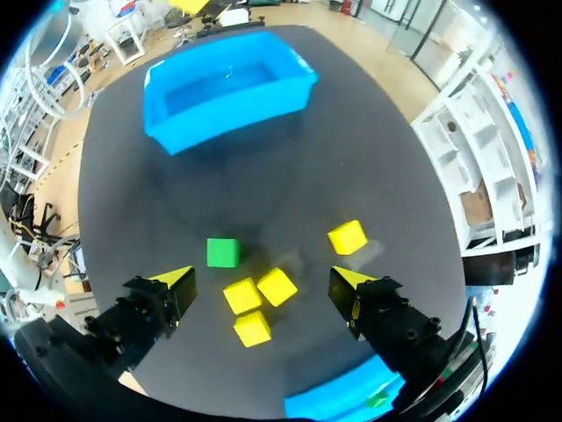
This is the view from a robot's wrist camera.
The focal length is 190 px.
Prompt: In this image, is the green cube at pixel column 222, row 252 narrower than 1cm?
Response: No

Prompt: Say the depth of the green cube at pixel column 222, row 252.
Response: The depth is 17.9cm.

